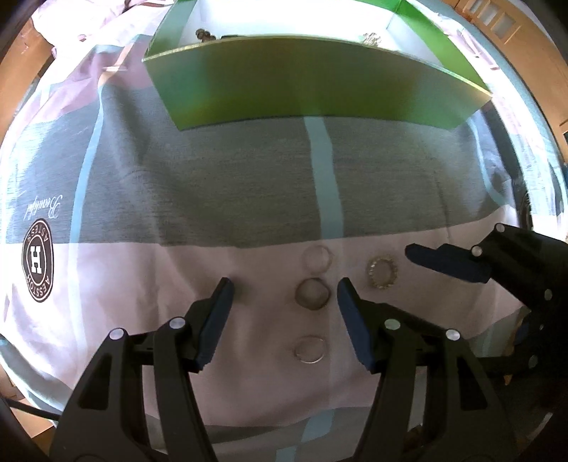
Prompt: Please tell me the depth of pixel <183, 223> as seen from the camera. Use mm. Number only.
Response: 126

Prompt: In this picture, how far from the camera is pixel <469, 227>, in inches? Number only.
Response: 5.8

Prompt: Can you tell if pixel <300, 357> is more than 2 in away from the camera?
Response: Yes.

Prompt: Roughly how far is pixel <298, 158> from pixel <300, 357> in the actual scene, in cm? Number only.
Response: 12.9

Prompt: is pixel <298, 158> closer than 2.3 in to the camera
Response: No.

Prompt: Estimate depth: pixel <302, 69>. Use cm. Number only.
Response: 10.1

